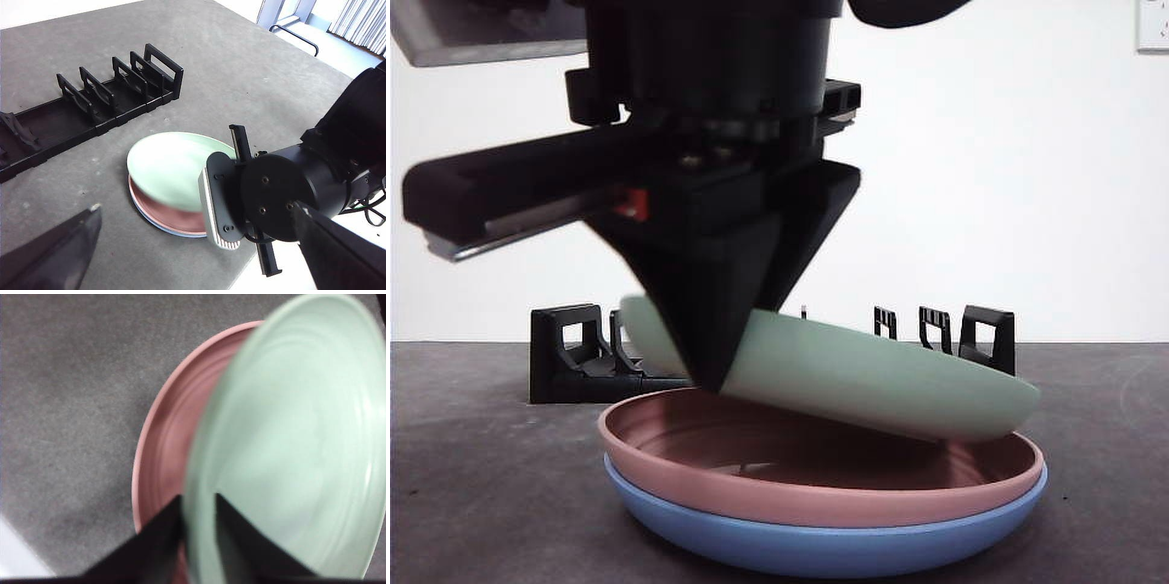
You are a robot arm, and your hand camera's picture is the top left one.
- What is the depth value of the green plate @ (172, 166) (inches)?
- 19.0 inches
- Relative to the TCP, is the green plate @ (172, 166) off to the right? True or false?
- false
